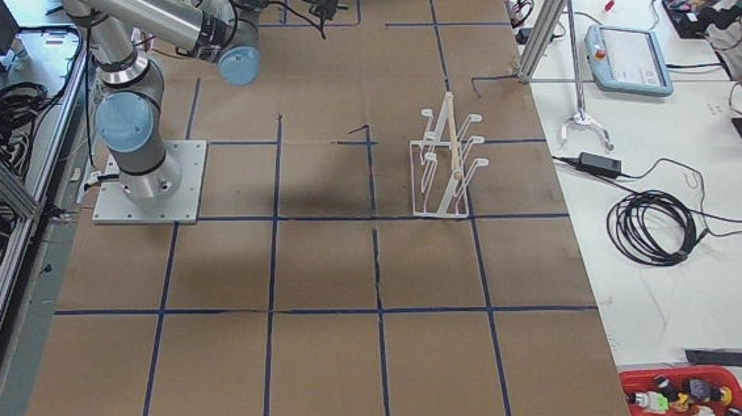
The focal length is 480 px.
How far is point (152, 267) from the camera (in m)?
1.119
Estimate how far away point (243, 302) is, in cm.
107.5
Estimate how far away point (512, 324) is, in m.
1.040
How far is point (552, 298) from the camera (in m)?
1.066
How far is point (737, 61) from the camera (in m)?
1.767
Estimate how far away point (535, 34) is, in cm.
129.2
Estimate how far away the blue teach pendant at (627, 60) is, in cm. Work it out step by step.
True size ~ 24.0 cm
Edge pixels: (588, 56), (666, 63)
Size in the image = sqrt((666 - 588)**2 + (63 - 56)**2) = 78 px
Distance from the camera = focal length * true size / size in the image = 480 * 24.0 / 78 = 147.7 cm
